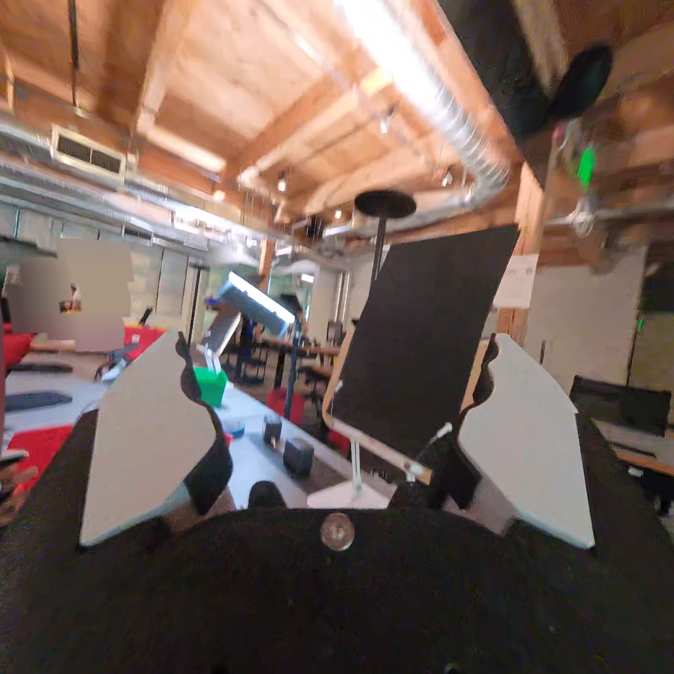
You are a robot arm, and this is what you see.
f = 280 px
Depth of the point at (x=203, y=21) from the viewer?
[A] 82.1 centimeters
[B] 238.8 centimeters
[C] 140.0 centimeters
[B] 238.8 centimeters
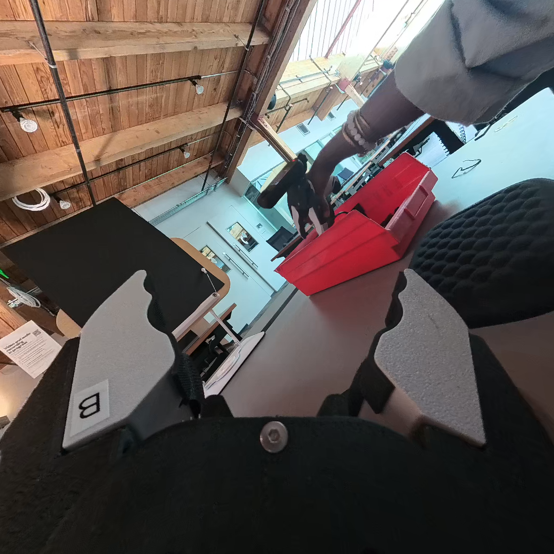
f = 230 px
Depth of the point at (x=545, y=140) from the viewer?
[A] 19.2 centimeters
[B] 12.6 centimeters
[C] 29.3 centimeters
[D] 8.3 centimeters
[C] 29.3 centimeters
